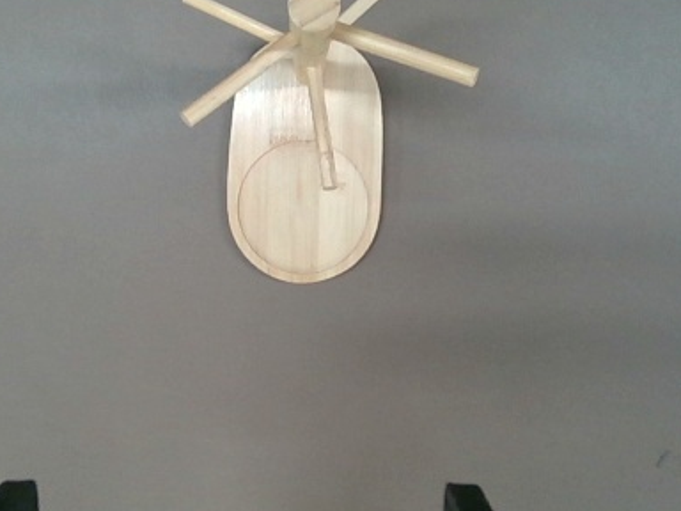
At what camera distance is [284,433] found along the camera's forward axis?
66.3 cm

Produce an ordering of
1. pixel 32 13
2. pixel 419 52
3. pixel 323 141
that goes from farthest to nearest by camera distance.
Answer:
pixel 32 13 → pixel 323 141 → pixel 419 52

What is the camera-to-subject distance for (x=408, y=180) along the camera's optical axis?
2.074 ft

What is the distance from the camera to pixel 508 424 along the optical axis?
67.4 cm

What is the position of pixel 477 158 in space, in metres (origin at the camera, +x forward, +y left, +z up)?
(0.633, -0.123, 0.087)

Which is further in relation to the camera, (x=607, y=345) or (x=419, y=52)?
(x=607, y=345)

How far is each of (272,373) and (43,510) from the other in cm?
27.3

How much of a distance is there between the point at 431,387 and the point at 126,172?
1.148 feet

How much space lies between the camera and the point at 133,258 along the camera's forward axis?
2.062 ft

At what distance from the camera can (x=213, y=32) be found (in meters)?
0.602

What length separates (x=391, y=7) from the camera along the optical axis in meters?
0.608

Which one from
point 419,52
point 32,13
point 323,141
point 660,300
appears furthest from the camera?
point 660,300

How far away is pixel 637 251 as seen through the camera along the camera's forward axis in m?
0.655

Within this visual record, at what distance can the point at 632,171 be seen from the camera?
2.109ft

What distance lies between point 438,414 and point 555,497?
146mm

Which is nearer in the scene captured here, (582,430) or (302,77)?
(302,77)

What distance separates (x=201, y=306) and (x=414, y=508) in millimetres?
290

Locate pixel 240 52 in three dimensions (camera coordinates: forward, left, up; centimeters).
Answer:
(60.6, 8.9, 18.0)

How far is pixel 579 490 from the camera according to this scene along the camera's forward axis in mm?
689

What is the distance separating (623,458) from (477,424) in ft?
0.482

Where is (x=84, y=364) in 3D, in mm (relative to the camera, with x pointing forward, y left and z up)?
(642, 247, -105)

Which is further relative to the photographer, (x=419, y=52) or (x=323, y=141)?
(x=323, y=141)

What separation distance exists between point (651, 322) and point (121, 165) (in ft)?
1.685
